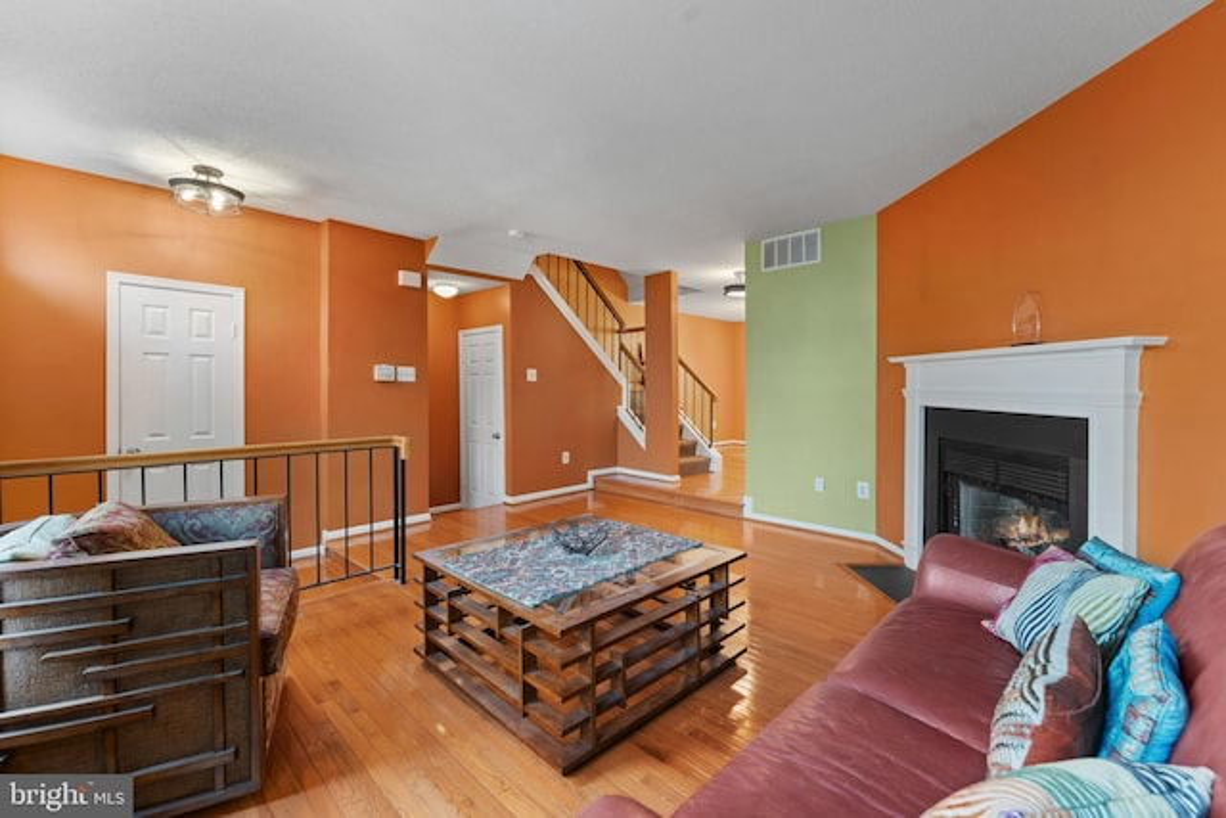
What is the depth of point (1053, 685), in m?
0.89
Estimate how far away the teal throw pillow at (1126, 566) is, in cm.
132.4
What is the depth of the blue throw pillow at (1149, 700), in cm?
88.6
